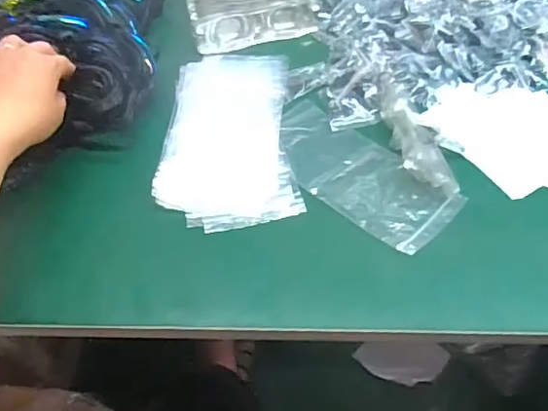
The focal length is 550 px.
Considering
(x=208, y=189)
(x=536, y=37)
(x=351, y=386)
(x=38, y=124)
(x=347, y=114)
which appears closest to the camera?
(x=38, y=124)

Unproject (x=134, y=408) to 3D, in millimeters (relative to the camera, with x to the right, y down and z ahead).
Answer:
(-215, 312, 846)

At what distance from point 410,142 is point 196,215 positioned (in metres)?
0.224

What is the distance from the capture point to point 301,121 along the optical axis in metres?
0.598

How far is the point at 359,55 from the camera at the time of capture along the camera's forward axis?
619 mm

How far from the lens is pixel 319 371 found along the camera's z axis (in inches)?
49.15

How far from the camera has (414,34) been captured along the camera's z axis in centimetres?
66.4

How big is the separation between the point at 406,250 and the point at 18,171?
1.219 ft

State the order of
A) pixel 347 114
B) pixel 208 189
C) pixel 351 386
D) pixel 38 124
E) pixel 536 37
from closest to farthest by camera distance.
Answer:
pixel 38 124
pixel 208 189
pixel 347 114
pixel 536 37
pixel 351 386

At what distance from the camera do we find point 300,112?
23.86 inches

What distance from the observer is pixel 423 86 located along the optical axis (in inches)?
24.51

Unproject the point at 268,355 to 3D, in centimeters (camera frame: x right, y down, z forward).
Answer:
(-1.4, 34.1, 125.7)

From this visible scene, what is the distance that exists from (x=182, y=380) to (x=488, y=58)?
630 millimetres

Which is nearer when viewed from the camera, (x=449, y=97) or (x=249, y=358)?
(x=449, y=97)

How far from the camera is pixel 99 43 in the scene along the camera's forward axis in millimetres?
592

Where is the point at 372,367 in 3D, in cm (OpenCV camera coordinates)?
(21.5, 35.5, 122.5)

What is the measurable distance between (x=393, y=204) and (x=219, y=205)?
167 mm

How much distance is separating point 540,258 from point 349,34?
1.107 ft

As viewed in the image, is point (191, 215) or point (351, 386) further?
point (351, 386)

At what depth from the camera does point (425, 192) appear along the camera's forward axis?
21.13 inches

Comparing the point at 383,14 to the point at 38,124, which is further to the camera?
the point at 383,14

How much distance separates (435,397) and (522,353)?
0.702 feet

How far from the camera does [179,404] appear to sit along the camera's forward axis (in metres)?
0.845
